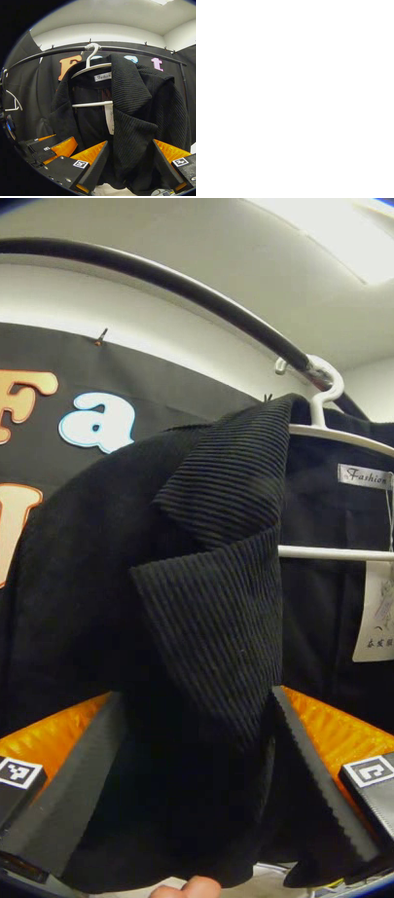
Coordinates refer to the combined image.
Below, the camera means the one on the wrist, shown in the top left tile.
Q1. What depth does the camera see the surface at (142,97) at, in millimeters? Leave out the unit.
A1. 114

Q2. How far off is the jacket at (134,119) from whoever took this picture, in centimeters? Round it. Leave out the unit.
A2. 11

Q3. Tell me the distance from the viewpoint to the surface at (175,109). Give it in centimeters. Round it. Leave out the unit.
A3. 10

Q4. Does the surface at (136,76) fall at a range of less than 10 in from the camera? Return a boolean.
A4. True

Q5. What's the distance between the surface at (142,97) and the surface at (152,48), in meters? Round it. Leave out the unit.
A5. 1.50

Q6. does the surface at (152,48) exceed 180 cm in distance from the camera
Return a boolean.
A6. False

